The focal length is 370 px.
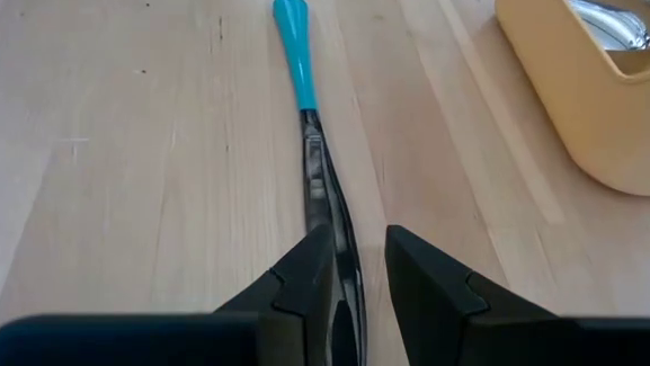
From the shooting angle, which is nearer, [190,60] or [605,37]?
[190,60]

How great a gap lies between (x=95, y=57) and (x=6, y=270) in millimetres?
113

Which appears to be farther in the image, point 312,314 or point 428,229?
point 428,229

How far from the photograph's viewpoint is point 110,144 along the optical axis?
161 millimetres

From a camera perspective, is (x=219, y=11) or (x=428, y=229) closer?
(x=428, y=229)

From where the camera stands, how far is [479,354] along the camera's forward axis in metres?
0.06

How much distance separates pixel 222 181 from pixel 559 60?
0.19 meters

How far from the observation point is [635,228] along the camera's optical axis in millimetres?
181

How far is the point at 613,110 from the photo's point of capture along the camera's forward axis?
0.17 m

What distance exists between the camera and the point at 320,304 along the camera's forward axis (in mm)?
75

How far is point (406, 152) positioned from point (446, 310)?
127 mm

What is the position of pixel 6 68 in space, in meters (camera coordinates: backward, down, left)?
(-0.174, -0.055, 0.153)

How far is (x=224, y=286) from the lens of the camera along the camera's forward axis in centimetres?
13.5

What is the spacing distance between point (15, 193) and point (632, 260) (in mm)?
270

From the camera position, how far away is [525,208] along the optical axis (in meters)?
0.18

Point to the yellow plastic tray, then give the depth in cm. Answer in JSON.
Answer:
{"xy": [600, 101], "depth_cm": 17.3}

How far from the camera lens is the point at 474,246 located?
0.529ft

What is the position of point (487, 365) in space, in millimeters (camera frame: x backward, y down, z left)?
(-53, 26, -24)
